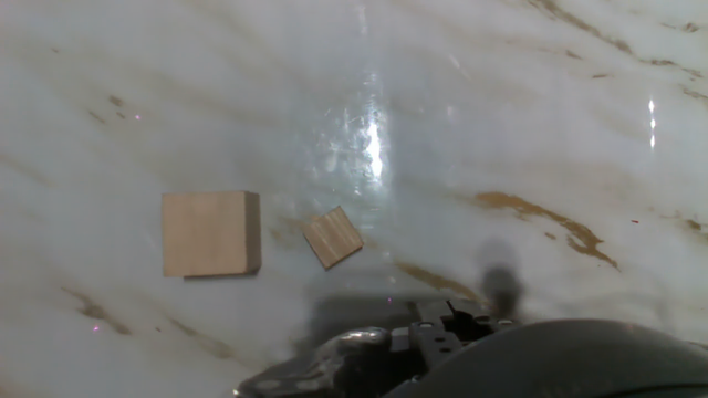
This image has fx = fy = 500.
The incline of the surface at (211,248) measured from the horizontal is 1 degree.
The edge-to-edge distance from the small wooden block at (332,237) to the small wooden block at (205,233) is 0.028 m.
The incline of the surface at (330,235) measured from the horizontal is 5 degrees.
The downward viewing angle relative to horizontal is 87 degrees.
